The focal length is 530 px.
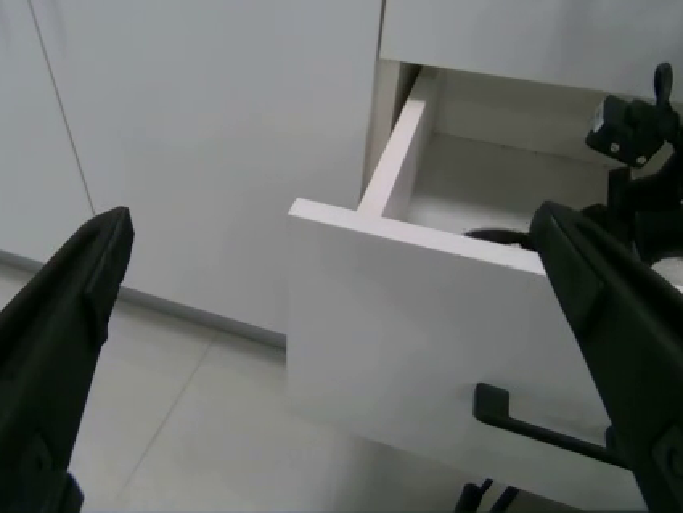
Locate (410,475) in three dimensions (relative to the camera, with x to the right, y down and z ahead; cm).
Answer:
(8.6, 28.4, 69.5)

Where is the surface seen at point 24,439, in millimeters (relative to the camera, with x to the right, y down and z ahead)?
(-45, 26, 72)

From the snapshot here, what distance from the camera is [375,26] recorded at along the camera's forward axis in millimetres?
455

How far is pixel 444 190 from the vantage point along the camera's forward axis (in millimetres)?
618

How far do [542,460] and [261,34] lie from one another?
0.42 meters

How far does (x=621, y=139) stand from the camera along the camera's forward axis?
0.36 metres

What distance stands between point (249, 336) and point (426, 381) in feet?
1.62

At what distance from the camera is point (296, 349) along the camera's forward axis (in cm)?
37.5

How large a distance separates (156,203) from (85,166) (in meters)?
0.10

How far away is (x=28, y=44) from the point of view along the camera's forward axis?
0.55m

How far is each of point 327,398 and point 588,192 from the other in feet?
1.38

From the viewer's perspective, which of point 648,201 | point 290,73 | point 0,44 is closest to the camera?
point 648,201

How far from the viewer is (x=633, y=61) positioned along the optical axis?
1.398 feet

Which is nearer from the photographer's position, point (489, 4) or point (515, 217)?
point (489, 4)

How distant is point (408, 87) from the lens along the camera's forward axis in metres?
0.52

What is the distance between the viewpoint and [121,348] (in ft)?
2.60

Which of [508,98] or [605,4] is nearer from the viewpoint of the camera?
[605,4]

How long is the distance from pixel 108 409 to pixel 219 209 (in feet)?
1.13

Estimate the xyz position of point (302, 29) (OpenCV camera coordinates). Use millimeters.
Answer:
(-37, -203, 470)

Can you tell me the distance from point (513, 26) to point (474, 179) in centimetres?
22.6

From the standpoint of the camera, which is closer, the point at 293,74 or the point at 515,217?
the point at 293,74

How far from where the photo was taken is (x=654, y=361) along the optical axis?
9.0 centimetres

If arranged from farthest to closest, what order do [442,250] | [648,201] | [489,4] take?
[489,4]
[648,201]
[442,250]
